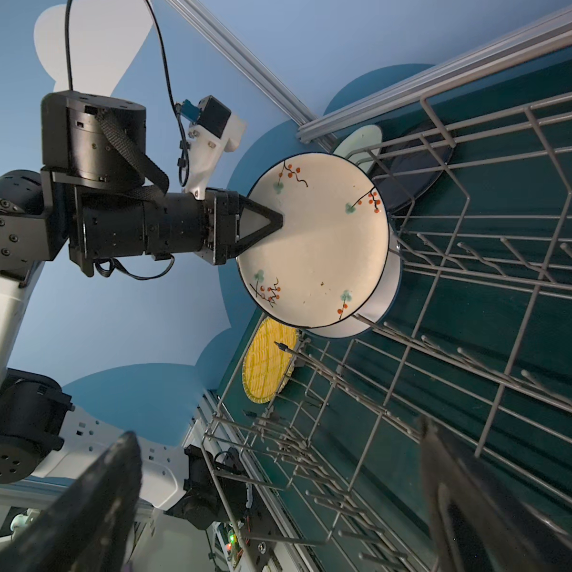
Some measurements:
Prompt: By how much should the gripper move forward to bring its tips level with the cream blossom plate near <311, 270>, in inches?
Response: 11.3

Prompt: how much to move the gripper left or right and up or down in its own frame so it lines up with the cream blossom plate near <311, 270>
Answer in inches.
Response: right 2.1, then down 3.9

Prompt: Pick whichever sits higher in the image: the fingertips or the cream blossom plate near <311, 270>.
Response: the cream blossom plate near <311, 270>

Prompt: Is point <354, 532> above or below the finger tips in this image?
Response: below

